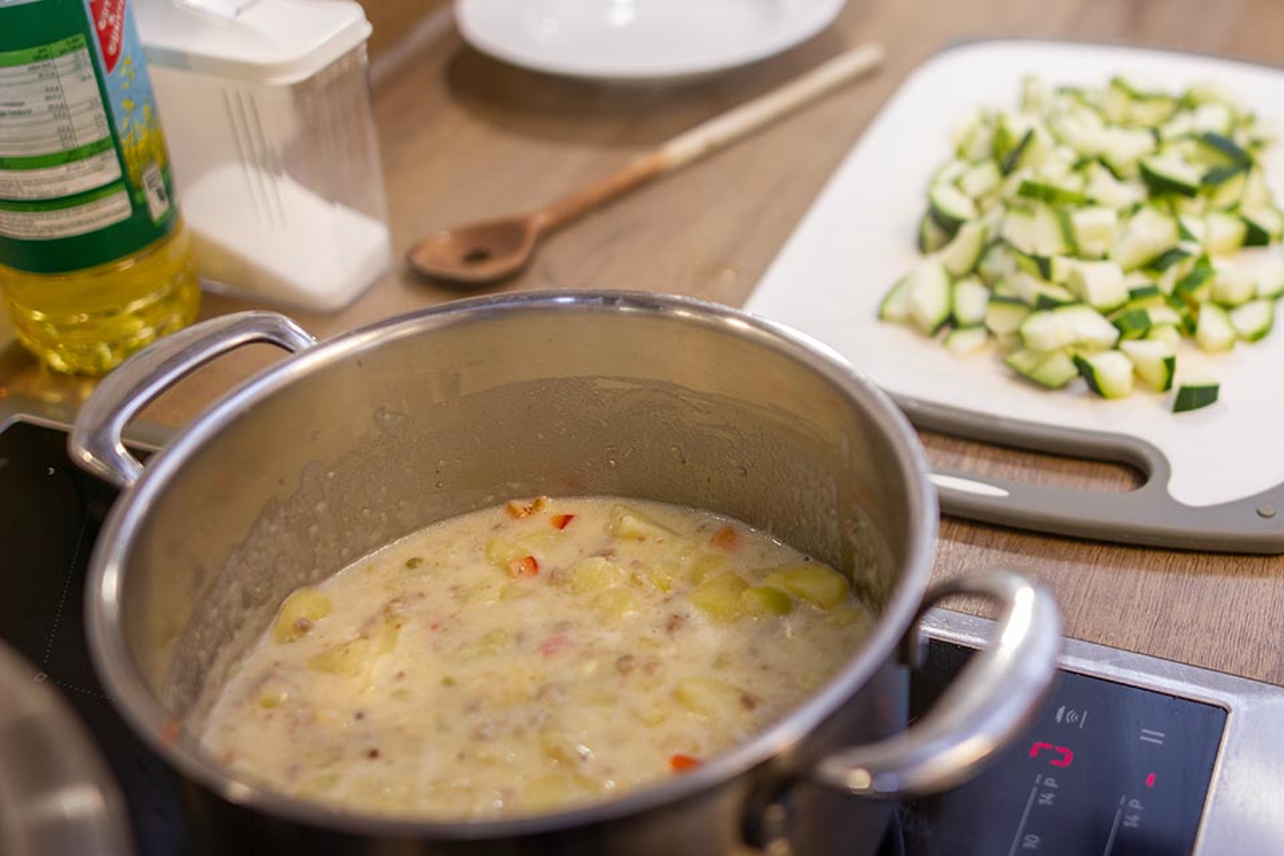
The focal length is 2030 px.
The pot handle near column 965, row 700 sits 50.8 centimeters from the camera.
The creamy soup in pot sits 64.9 centimeters from the camera.
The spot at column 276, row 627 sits 67.9 centimeters from the camera.
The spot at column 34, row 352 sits 85.3 centimeters from the camera.
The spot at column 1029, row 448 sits 79.1 centimeters from the camera.
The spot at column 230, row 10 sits 82.9 centimeters from the camera.
